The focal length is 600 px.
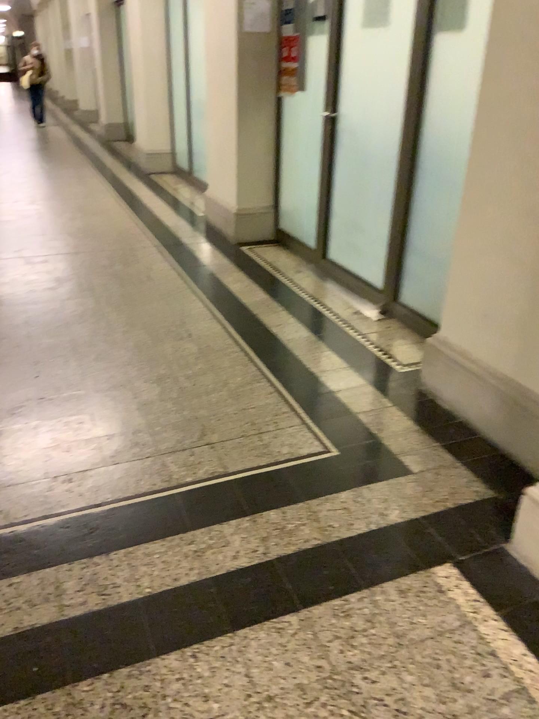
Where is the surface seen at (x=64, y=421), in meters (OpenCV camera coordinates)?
(-0.83, 0.28, 2.44)

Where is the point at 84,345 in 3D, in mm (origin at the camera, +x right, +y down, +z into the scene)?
(-958, -32, 3104)

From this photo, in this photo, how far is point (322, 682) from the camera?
1397 millimetres

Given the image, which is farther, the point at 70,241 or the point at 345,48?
the point at 70,241

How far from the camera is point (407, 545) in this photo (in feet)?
6.02

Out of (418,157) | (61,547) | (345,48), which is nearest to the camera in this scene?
(61,547)

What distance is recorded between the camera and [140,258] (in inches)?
176

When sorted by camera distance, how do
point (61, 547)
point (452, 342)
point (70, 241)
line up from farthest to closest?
point (70, 241), point (452, 342), point (61, 547)

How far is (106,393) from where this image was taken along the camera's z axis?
2650 millimetres

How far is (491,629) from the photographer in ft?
5.11

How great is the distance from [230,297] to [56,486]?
6.40 ft

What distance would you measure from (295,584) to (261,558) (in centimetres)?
13

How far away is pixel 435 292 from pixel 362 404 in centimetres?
90

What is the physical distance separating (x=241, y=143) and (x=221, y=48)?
0.71 metres

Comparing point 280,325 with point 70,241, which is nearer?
point 280,325

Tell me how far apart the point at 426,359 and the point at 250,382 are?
0.81 metres

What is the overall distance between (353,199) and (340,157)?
385 mm

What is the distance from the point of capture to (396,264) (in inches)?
137

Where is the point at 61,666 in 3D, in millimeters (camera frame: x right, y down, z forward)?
(-502, 763, 1449)

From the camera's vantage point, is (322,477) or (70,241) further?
(70,241)

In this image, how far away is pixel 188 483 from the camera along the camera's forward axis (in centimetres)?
209

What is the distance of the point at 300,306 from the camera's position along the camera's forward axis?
3.69m

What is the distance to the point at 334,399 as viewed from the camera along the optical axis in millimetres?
2627
